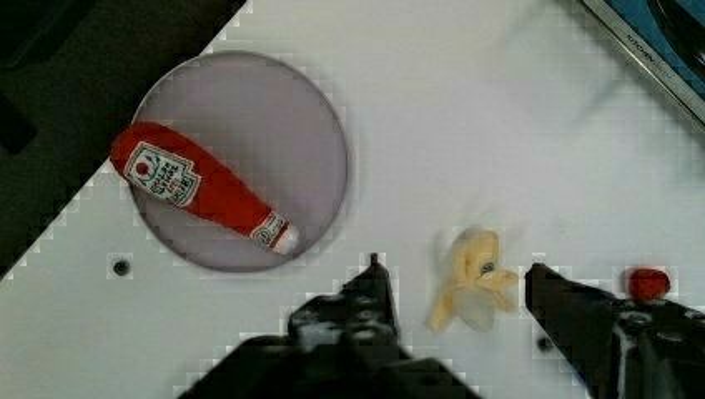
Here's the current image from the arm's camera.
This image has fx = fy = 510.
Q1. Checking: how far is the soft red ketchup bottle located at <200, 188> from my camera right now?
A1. 21.1 inches

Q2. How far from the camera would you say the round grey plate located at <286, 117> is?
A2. 23.7 inches

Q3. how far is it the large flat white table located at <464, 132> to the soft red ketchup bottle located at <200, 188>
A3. 12.1 inches

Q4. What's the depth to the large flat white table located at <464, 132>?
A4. 23.9 inches

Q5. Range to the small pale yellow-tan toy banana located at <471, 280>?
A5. 23.8 inches

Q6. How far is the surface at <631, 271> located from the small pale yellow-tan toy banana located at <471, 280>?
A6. 7.5 inches

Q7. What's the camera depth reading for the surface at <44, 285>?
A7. 23.2 inches

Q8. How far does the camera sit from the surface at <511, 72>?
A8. 24.0 inches

